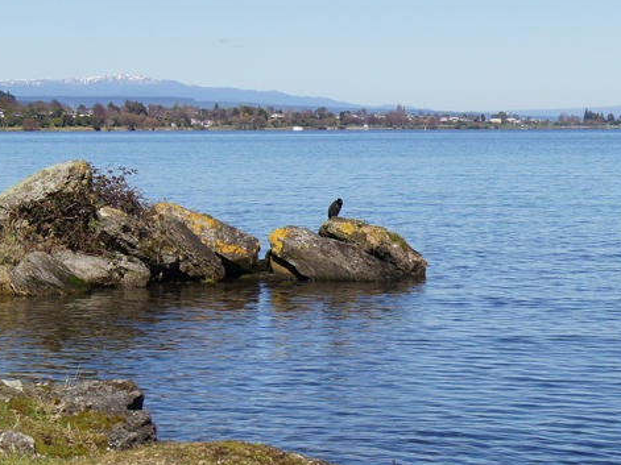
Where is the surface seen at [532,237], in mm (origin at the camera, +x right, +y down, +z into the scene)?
(12716, 304, 64083)

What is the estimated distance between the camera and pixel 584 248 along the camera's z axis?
192 feet

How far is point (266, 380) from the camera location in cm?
2905

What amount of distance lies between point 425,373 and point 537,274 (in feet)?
66.2

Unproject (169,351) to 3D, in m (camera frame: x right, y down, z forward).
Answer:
(-3.92, 3.37, 32.91)

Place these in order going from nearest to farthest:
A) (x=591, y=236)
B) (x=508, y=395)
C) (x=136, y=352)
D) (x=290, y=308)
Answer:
1. (x=508, y=395)
2. (x=136, y=352)
3. (x=290, y=308)
4. (x=591, y=236)

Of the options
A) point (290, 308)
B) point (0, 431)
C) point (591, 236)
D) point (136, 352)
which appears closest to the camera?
point (0, 431)

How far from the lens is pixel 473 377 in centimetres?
2880

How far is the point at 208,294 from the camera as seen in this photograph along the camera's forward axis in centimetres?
4438

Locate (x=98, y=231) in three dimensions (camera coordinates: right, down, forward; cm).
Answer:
(-836, -3, 4706)

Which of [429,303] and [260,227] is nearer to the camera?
[429,303]

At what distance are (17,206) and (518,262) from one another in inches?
873

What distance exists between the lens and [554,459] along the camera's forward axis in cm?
2105

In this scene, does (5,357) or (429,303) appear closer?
(5,357)

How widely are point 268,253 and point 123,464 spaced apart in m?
35.3

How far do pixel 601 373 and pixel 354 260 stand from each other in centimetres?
1989

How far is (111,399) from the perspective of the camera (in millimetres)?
20068

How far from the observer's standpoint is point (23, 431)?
17.4 metres

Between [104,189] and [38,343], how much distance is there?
1612 centimetres

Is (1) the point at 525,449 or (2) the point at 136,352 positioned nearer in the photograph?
(1) the point at 525,449

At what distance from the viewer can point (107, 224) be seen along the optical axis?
4685 cm

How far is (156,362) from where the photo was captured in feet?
102

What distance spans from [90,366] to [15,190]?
18.8 meters
